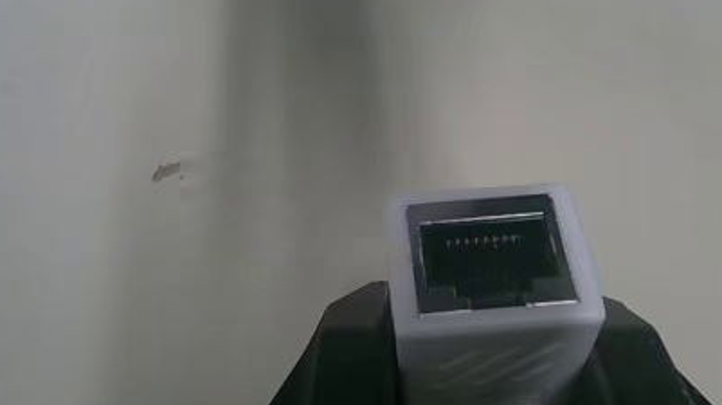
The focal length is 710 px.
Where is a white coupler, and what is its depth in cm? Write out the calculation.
Pixel: (492, 281)
Edge pixels: (395, 330), (602, 311)
Size in pixels = sqrt((602 - 395)**2 + (330 - 311)**2) = 208 px
Actual size ~ 2.1 cm
Depth = focal length * actual size / size in pixels = 710 * 2.1 / 208 = 7.2 cm
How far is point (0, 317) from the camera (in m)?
0.105
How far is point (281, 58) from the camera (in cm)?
13.2
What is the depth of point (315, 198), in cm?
11.7
